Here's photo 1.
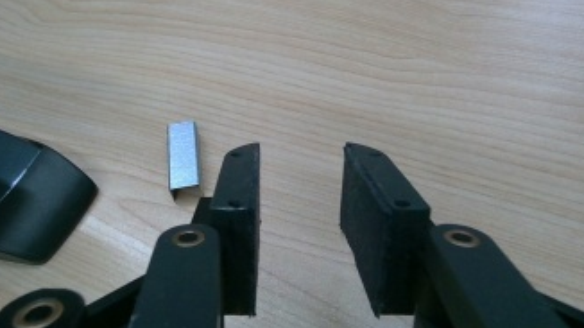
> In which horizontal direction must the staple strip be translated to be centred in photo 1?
right
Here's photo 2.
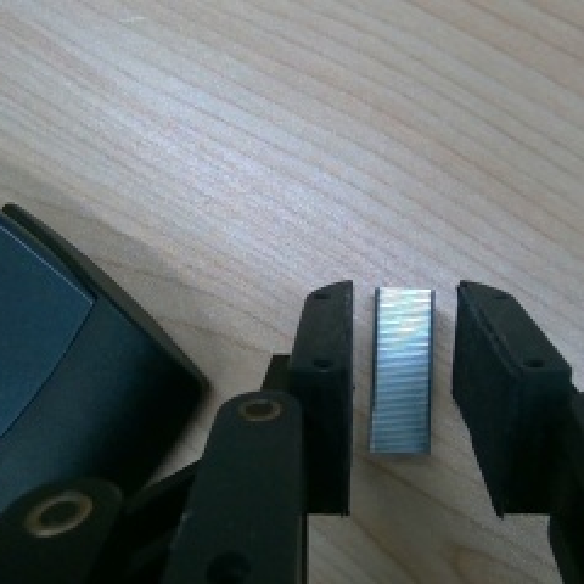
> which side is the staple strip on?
right
